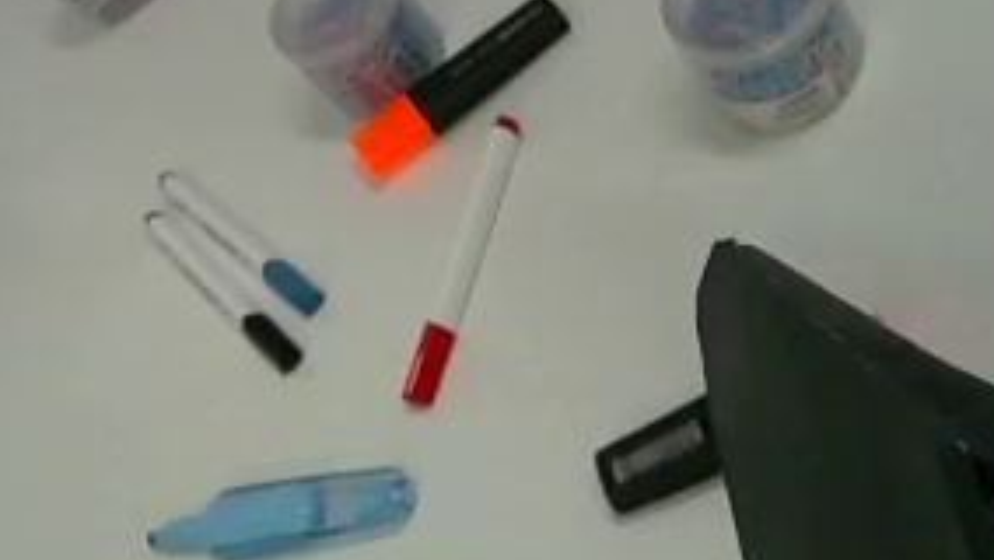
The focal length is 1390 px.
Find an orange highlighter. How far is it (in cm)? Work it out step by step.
Position in the image: (463, 82)
Edge pixels: (364, 162), (553, 7)
Size in pixels = √((553 − 364)² + (162 − 7)²) = 244 px
Real size ≈ 10.2 cm
Distance from the camera = focal length × real size ÷ size in pixels = 1390 × 10.2 ÷ 244 = 58.1 cm
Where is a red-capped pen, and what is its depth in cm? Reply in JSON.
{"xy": [488, 194], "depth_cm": 54.9}
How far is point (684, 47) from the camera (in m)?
0.481
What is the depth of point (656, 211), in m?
0.508
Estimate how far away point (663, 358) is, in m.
0.476
